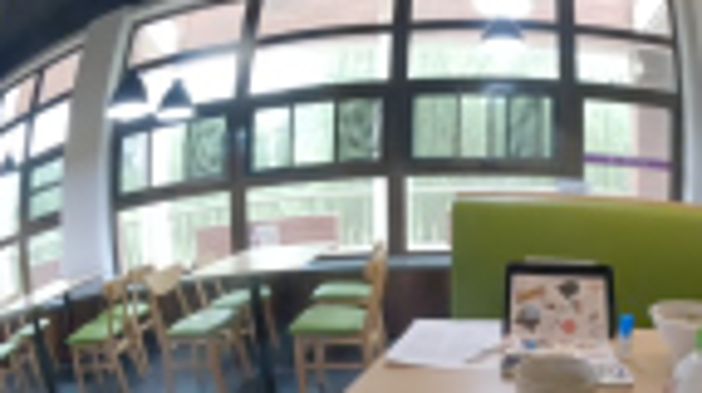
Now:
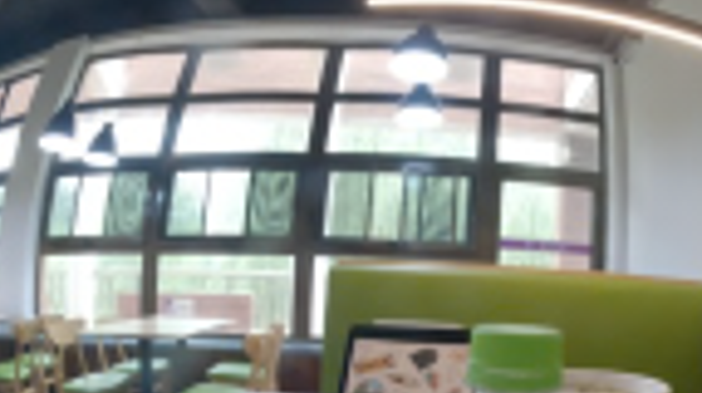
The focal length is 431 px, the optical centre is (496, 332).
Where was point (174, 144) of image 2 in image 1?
[249, 86]
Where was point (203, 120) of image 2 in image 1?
[276, 58]
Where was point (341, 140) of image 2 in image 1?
[421, 66]
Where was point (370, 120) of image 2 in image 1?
[449, 46]
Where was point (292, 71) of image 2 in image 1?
[362, 4]
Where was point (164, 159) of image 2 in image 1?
[241, 100]
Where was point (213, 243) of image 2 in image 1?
[302, 172]
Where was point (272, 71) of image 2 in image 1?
[341, 7]
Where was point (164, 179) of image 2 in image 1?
[243, 118]
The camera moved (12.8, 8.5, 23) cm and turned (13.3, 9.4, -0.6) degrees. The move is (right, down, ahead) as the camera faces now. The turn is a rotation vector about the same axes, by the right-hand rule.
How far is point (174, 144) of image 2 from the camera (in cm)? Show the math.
In image 1: (249, 86)
Lens distortion: too large to triangulate
Depth by eye ≈ 243.1 cm
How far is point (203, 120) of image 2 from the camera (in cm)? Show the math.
In image 1: (276, 58)
Lens distortion: too large to triangulate
Depth by eye ≈ 253.2 cm
